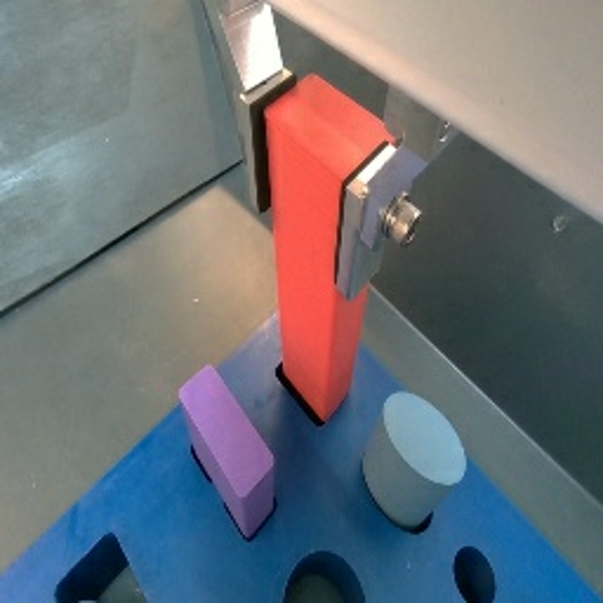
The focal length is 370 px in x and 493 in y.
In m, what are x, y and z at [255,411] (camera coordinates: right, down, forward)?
(-0.025, 0.052, 0.234)

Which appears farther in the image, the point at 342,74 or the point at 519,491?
the point at 342,74

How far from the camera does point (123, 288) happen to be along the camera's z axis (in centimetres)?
33.6

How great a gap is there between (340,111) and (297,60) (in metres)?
0.260

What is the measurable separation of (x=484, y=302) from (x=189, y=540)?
0.812 ft

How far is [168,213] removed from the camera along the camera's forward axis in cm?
38.7

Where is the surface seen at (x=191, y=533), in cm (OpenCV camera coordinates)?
(-5.5, 9.4, 19.7)

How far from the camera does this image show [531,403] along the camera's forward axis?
0.286 m

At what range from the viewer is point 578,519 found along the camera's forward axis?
0.864ft

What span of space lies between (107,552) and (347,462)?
14.1cm

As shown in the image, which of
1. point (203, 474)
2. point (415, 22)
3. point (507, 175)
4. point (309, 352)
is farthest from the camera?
point (507, 175)

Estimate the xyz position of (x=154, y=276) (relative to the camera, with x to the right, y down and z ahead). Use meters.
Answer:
(-0.132, -0.017, 0.345)

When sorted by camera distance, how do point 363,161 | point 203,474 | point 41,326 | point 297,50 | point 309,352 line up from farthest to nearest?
point 297,50, point 41,326, point 203,474, point 309,352, point 363,161

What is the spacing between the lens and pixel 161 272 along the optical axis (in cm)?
34.8

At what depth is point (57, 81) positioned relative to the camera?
0.336m

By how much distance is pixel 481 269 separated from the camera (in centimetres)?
28.6

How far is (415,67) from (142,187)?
13.84 inches

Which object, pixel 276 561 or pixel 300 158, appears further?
pixel 276 561

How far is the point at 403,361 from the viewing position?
31.9 centimetres

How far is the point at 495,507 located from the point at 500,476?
0.071 metres

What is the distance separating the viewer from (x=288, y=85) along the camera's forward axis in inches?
5.03

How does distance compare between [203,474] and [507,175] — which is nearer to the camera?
[203,474]

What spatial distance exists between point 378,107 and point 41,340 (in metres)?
0.318
